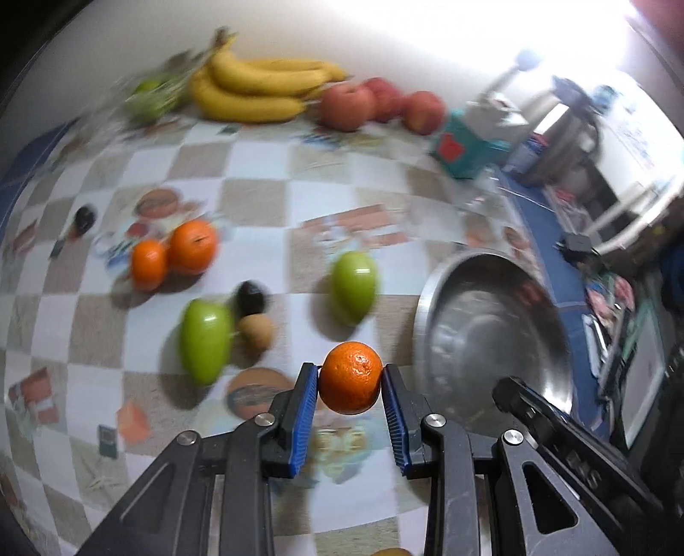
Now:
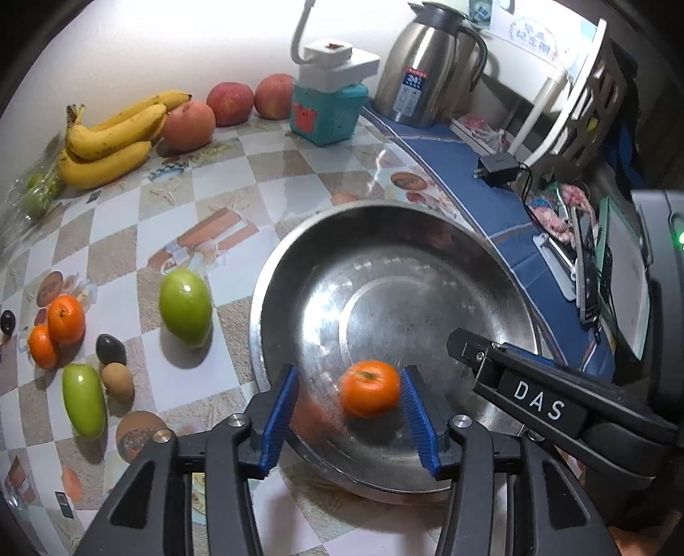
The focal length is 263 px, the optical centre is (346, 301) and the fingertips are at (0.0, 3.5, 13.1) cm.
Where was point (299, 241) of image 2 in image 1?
[455, 268]
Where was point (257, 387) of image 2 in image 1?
[418, 375]
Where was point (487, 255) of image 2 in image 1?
[556, 322]
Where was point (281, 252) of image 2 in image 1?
[445, 272]
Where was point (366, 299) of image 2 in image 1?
[477, 327]
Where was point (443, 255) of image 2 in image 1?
[528, 310]
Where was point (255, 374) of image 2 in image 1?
[416, 366]
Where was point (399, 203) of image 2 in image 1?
[512, 259]
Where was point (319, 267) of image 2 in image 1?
[454, 291]
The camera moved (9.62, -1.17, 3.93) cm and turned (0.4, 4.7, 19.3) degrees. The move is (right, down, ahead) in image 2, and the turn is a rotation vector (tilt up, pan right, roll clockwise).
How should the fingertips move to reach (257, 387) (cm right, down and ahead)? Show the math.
Match in image 1: (418, 375)
Lens distortion: too large to triangulate
Depth ≈ 13.1 cm
Right of the camera ≈ -4.8 cm
Down from the camera ≈ 4.6 cm
Offset = (right, down, depth) - fingertips = (-4.8, 4.6, 13.1) - (0.0, 3.5, 13.1) = (-4.8, 1.1, 0.0) cm
Between the fingers? maybe
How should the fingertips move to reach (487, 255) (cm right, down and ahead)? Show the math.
Match in image 1: (556, 322)
Lens distortion: too large to triangulate
Depth ≈ 22.6 cm
Right of the camera ≈ 13.7 cm
Down from the camera ≈ -4.5 cm
Offset = (right, down, depth) - fingertips = (13.7, -4.5, 22.6) - (0.0, 3.5, 13.1) = (13.7, -8.0, 9.5) cm
Between the fingers? no
